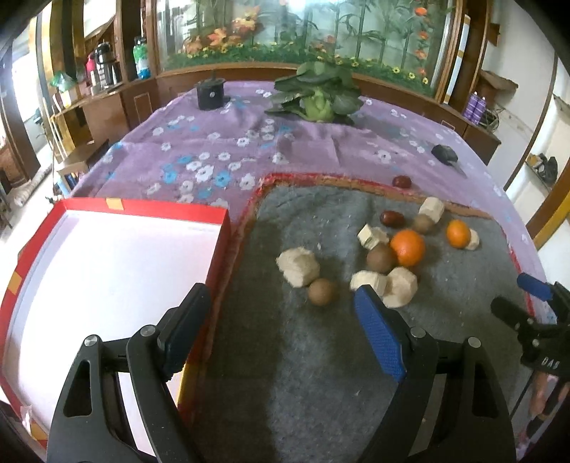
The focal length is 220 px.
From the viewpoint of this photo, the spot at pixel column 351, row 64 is 36.9 inches away.
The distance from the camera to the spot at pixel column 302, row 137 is 12.7 inches.
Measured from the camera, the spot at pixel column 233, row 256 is 6.9 inches away.
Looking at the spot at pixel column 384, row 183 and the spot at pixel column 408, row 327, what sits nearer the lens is the spot at pixel column 408, row 327.
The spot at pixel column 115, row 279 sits 5.8 inches from the camera.
